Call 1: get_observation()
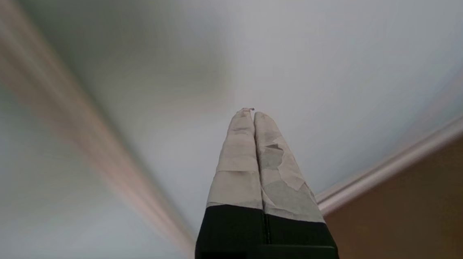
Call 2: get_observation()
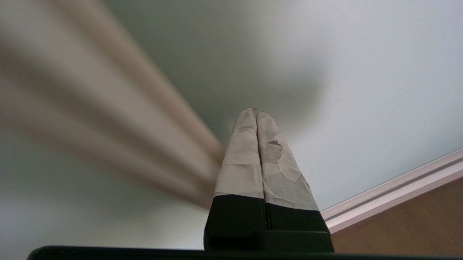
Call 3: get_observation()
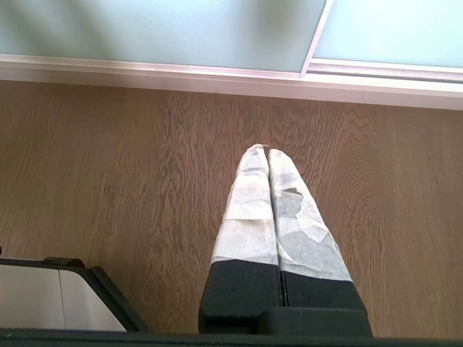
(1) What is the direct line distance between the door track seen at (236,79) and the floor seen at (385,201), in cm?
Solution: 45.1 cm.
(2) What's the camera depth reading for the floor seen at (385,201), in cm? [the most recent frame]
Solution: 71.7 cm.
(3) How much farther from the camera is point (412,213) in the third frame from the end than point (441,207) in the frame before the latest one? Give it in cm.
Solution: 29.7 cm.
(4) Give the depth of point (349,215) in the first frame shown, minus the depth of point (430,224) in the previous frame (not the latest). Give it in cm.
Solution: 29.3 cm.
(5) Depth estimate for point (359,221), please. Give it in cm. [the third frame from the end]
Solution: 88.6 cm.
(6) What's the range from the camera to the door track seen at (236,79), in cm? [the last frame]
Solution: 72.8 cm.
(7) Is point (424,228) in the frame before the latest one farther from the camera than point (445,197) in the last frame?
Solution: No.
